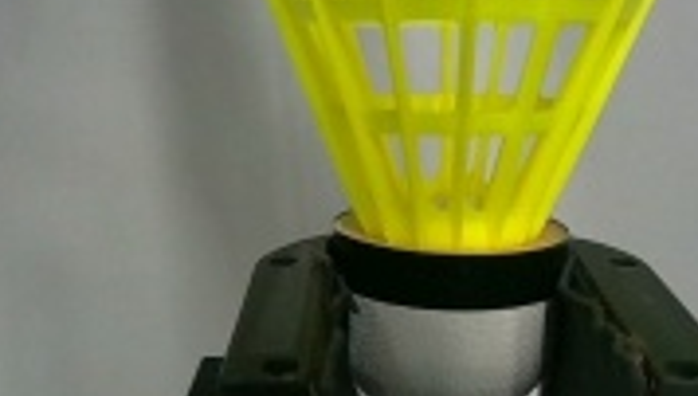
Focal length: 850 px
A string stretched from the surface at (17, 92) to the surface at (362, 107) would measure 145 millimeters.
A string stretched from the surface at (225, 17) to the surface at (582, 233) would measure 96 millimeters.
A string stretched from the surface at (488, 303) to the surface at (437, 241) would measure 9 millimeters.
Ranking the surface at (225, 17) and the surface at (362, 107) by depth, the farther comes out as the surface at (225, 17).
